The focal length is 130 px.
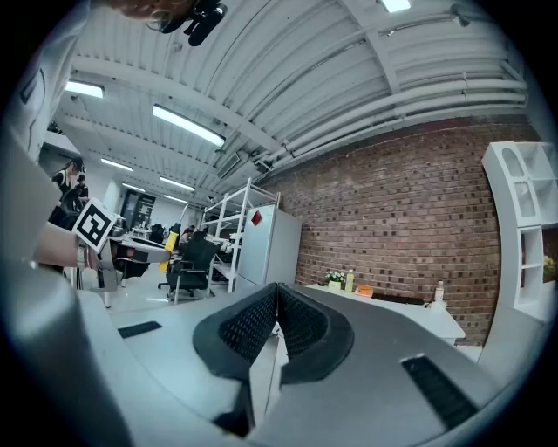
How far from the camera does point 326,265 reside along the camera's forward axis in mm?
1393

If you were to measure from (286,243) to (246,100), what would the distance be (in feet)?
6.58

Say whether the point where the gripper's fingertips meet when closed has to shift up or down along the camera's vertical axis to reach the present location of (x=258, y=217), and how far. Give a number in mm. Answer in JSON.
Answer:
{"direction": "up", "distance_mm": 79}

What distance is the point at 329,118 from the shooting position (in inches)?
60.50

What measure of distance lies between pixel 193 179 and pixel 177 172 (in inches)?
23.71

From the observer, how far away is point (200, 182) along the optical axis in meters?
3.99

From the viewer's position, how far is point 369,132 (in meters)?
1.26

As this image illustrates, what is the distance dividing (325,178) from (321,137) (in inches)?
21.92

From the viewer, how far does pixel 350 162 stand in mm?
1448

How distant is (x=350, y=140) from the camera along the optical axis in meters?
1.47

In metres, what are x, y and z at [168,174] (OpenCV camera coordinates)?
(-3.870, -1.618, 3.707)

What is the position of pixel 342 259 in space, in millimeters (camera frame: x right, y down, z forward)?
(673, 420, 1284)

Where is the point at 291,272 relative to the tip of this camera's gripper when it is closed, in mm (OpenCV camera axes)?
(166, 593, 1437)

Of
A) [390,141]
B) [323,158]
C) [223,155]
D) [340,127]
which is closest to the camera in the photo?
[390,141]

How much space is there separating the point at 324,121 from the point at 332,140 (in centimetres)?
42.4

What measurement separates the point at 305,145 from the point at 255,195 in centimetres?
108.0

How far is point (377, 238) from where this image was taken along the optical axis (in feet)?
3.53

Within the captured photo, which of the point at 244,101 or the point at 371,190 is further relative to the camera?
the point at 244,101

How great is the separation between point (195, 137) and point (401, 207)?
11.328ft

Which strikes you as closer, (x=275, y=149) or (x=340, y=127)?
(x=340, y=127)

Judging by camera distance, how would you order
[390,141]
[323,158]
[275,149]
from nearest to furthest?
[390,141]
[323,158]
[275,149]

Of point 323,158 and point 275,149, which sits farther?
point 275,149

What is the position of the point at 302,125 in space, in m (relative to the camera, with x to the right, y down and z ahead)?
(0.373, -1.454, 1.749)

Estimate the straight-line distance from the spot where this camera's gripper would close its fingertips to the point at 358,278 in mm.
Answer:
1377

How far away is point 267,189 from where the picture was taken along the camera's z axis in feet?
8.80

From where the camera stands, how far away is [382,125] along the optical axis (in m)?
1.05

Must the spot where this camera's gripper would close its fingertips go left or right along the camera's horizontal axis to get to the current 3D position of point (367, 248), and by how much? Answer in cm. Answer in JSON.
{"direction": "right", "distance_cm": 87.2}
